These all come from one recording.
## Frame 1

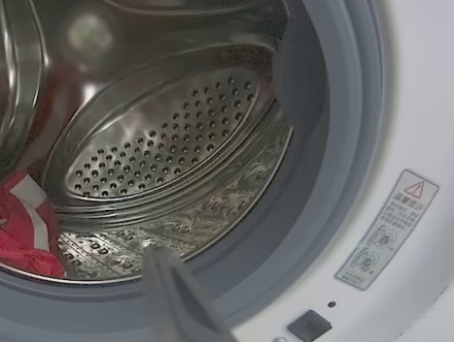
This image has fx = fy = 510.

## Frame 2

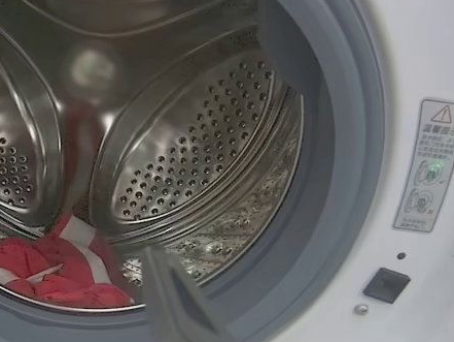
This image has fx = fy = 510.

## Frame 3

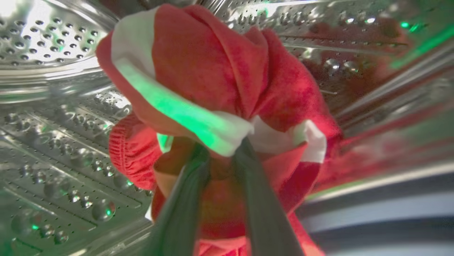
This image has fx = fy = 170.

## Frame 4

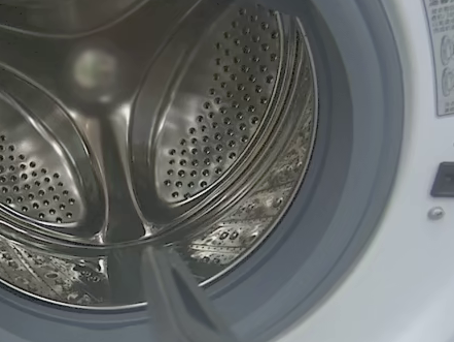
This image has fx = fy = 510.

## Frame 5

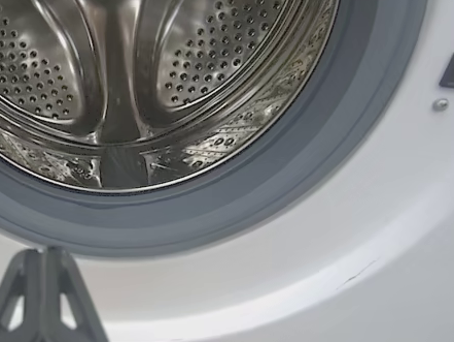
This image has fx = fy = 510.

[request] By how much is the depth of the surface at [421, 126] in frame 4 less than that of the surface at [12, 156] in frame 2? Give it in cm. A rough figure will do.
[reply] 33 cm.
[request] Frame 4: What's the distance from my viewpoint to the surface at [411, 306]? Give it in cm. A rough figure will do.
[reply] 40 cm.
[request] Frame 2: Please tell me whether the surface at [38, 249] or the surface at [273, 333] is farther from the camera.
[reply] The surface at [38, 249].
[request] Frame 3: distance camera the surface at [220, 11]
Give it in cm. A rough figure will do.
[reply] 28 cm.
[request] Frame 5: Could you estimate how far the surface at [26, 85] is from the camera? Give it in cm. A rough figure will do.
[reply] 70 cm.
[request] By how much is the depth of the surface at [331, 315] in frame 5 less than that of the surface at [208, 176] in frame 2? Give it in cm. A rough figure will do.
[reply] 32 cm.
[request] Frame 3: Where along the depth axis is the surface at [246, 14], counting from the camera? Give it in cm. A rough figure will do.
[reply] 27 cm.
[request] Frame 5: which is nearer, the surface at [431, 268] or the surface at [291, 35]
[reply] The surface at [431, 268].
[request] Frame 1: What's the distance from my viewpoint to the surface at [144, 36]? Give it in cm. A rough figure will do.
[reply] 66 cm.
